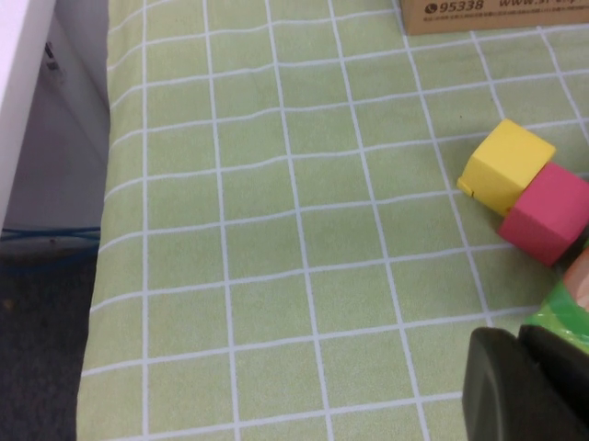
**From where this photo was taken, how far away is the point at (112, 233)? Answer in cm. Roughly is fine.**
It's roughly 37 cm from the lens.

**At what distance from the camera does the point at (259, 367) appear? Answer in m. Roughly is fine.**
Estimated at 0.32 m.

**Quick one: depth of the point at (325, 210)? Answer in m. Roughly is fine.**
It's roughly 0.36 m from the lens.

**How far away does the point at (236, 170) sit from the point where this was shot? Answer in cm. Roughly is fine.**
Somewhere near 38 cm.

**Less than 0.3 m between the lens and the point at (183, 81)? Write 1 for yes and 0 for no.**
0

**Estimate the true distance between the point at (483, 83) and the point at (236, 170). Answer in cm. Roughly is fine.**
Close to 19 cm.

